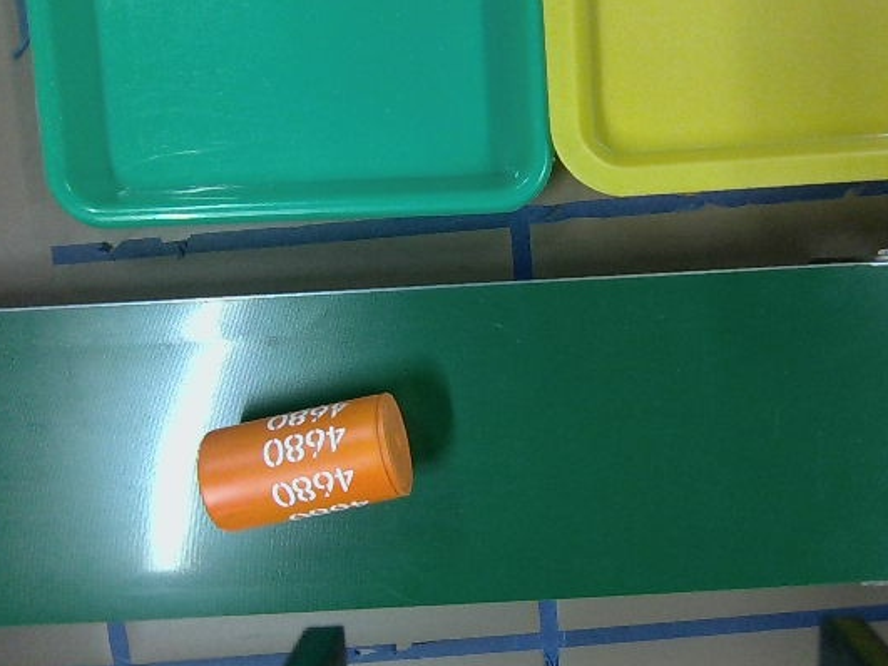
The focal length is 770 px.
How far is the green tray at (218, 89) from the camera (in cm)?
38.0
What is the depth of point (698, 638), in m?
0.444
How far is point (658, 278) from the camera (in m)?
0.346
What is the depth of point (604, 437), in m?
0.355
